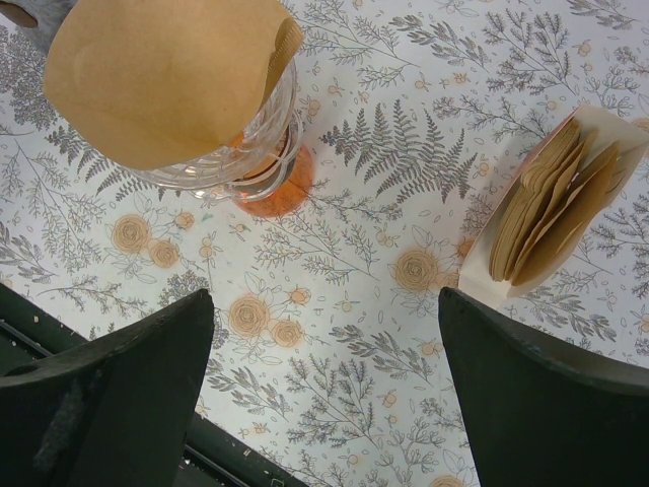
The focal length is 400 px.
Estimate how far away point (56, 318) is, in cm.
40.0
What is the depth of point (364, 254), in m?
0.395
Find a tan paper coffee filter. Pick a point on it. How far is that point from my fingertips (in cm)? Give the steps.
Where the fingertips would meet: at (323, 299), depth ≈ 14.9 cm
Tan paper coffee filter: at (158, 80), depth ≈ 16.4 cm
Ahead = object depth - fingertip depth = 16.4 - 14.9 = 1.5 cm
Right of the fingertips ≈ -6.9 cm
Down from the fingertips ≈ -8.9 cm
Straight-line distance = √(ahead² + right² + down²) = √(1.5² + (-6.9)² + (-8.9)²) = 11.4 cm
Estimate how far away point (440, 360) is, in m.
0.388
